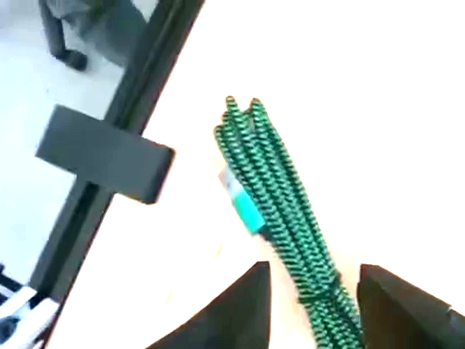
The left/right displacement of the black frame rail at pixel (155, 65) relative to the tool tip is 64 millimetres to the left.
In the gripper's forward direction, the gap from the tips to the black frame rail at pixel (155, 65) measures 70 millimetres.
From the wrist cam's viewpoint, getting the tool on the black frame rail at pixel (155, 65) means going up.
